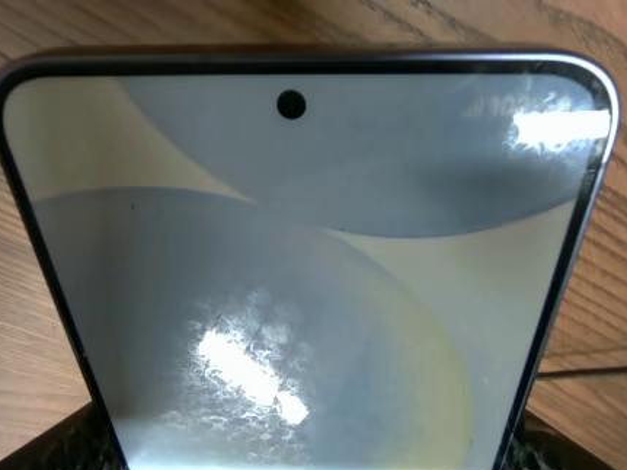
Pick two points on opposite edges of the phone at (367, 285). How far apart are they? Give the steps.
True span ≈ 7.6 cm
Opposite edges: (48, 285), (565, 285)
Apparent span = 565 − 48 = 517 px
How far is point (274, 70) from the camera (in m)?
0.054
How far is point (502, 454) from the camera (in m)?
0.087
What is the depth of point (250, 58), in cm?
5.4
